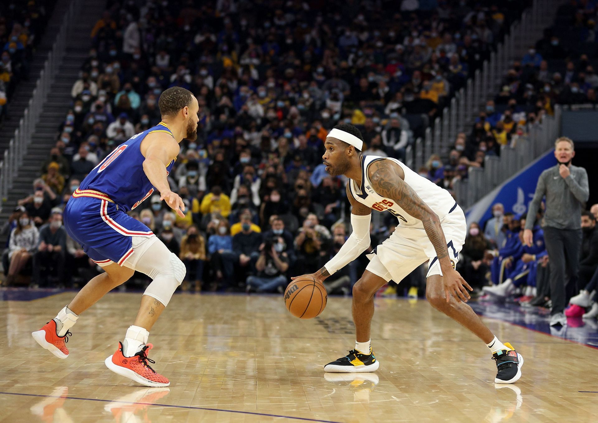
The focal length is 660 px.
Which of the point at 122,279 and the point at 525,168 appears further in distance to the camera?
the point at 525,168

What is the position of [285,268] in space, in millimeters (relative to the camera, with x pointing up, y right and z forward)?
(-1005, -238, 11547)

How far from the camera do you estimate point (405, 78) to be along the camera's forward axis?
1822 cm

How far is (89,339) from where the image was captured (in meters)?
5.82

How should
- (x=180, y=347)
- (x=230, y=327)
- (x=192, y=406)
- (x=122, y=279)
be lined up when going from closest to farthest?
(x=192, y=406), (x=122, y=279), (x=180, y=347), (x=230, y=327)

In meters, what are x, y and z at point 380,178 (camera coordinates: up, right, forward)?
(0.22, 0.53, 4.30)

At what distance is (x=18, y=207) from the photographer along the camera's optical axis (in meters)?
12.9

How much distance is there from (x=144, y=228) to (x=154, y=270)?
0.29m

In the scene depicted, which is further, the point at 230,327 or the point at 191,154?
the point at 191,154

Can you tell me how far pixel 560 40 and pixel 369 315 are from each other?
1686 cm

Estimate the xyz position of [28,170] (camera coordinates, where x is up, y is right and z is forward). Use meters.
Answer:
(1.02, -6.77, 16.45)

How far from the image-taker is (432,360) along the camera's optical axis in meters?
5.16

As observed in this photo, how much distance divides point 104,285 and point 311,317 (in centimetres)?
146

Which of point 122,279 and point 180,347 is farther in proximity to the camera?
point 180,347

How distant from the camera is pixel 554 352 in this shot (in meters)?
5.60

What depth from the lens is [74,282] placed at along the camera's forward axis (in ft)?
40.7

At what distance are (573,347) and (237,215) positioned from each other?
26.1 feet

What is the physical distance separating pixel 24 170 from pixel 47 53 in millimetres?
6145

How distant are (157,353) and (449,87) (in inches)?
542

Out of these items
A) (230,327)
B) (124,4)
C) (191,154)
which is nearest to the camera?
(230,327)

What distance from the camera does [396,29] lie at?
2009cm

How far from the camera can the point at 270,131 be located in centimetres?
1597

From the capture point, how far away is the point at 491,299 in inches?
438
